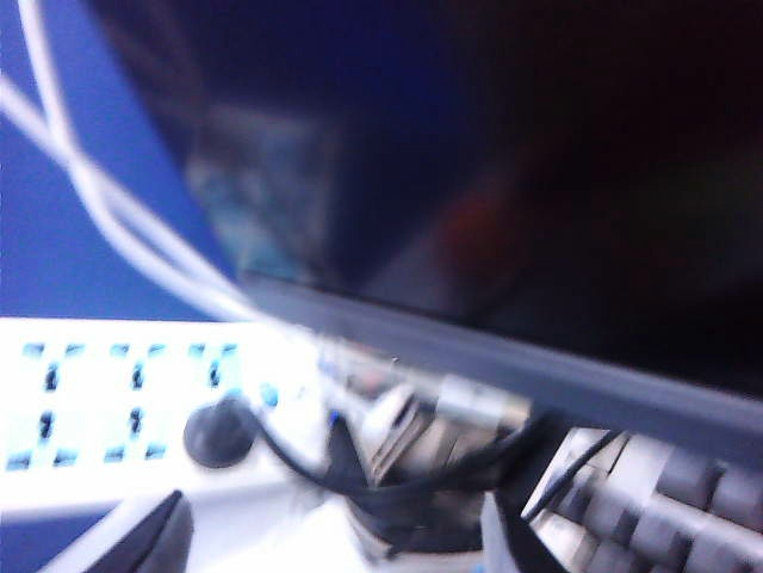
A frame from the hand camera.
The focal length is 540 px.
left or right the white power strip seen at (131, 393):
left
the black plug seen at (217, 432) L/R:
left
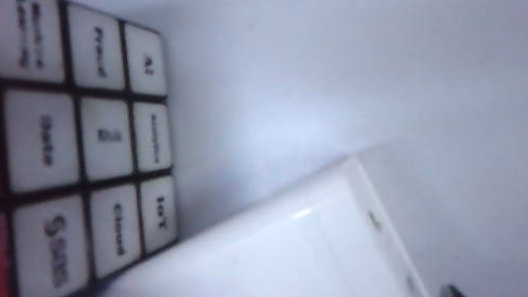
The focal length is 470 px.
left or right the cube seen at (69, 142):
left
